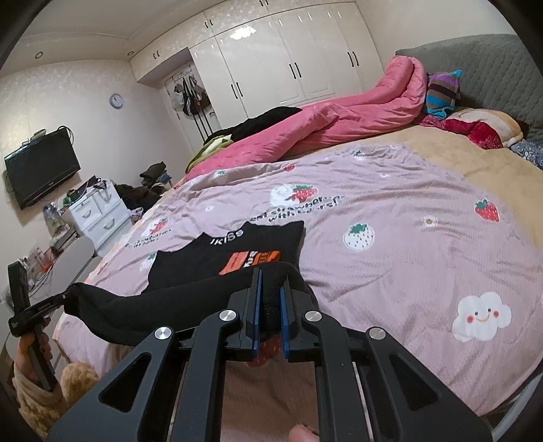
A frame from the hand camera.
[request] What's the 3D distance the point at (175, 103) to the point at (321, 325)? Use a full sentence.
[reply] Taking depth into account, the point at (175, 103) and the point at (321, 325) are 383 centimeters apart.
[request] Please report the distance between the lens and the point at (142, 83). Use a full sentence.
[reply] The z-distance from the camera to the point at (142, 83) is 234 centimeters.
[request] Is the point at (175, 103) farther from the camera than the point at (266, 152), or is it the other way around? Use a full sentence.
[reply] Between the point at (175, 103) and the point at (266, 152), the object deeper in the scene is the point at (175, 103).
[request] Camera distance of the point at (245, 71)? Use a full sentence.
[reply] In camera coordinates, the point at (245, 71) has a depth of 215 centimeters.
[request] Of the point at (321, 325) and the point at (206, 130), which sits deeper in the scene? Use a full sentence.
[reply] Of the two, the point at (321, 325) and the point at (206, 130), the farther is the point at (206, 130).
